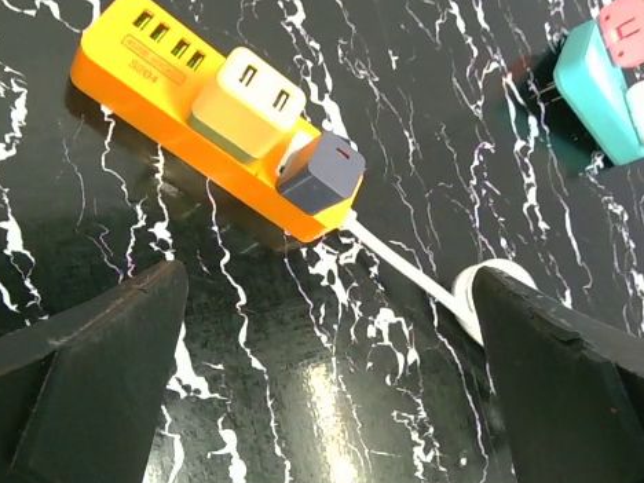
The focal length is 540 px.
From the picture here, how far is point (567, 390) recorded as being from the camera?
0.305 feet

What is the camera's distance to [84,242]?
25.4 cm

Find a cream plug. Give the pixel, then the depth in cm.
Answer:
(249,99), 23.2 cm

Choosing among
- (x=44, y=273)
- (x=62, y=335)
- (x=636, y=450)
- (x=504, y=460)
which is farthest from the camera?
(x=504, y=460)

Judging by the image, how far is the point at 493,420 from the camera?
36.2 cm

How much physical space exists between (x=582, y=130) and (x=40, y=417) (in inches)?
21.53

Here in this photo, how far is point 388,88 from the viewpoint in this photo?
385mm

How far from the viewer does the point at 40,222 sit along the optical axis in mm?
246

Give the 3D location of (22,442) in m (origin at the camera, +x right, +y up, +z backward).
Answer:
(-0.041, -0.028, -0.076)

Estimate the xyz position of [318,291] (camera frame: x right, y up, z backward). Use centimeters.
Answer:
(-0.2, -2.9, -31.5)

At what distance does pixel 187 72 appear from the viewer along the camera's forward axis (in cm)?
26.8

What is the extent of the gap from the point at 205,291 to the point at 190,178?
0.06m

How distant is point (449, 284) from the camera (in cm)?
37.0

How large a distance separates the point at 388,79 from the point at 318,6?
72 millimetres

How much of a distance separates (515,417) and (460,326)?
0.822 ft

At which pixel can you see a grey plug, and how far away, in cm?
(319,171), 25.7 cm

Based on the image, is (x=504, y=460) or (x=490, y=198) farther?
(x=490, y=198)

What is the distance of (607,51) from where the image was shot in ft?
1.66

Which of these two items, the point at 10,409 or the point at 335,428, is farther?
the point at 335,428
